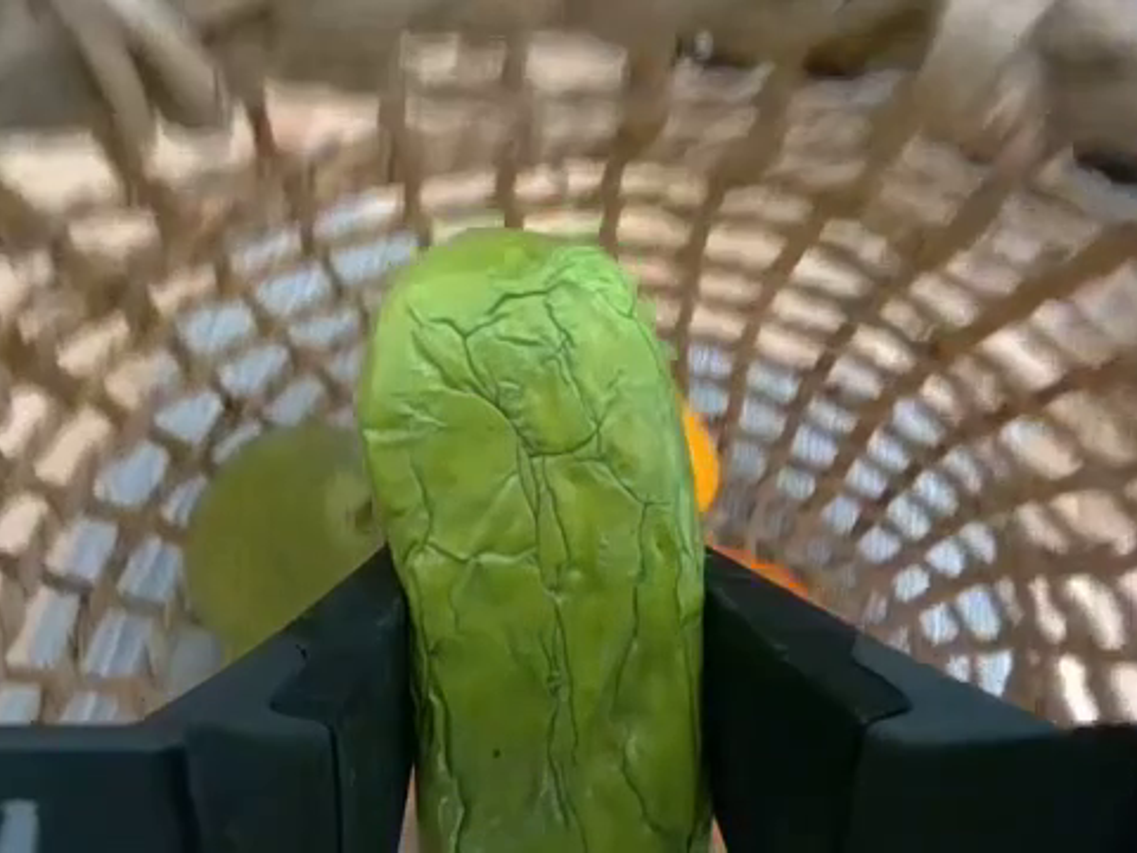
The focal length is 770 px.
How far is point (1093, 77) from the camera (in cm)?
9.6
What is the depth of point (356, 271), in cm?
21.8
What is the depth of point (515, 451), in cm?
8.4
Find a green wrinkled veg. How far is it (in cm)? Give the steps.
Position in the image: (545, 558)
Endpoints: (395, 568), (698, 526)
Size in the image = √((698 - 395)² + (568 - 526)²) = 306 px
Physical size ≈ 3.5 cm
Distance = focal length · physical size / size in the image = 770 · 3.5 / 306 = 8.8 cm
